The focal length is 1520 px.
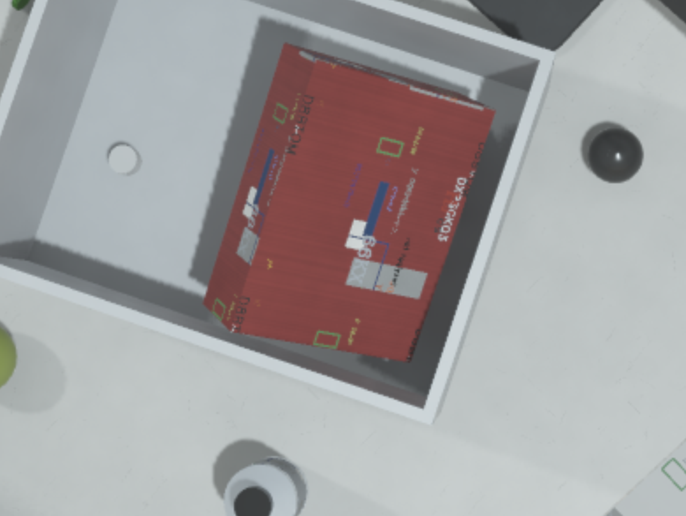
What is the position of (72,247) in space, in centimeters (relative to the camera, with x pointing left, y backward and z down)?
(23.9, -135.7, -0.9)

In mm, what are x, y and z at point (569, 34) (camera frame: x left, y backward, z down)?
(-197, -1313, -195)

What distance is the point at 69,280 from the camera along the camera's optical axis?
1274 millimetres

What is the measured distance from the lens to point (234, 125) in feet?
4.419

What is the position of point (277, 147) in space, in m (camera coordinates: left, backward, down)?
(0.051, -1.165, -0.085)

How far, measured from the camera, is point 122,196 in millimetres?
1354

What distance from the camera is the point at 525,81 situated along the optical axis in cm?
127.6

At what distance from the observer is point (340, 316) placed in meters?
1.216

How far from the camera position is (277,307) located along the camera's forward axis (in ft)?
3.899

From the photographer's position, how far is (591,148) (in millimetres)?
1280

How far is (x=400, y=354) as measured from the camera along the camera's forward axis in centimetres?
125.2

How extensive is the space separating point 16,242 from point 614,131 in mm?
521

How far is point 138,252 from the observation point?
1350 mm
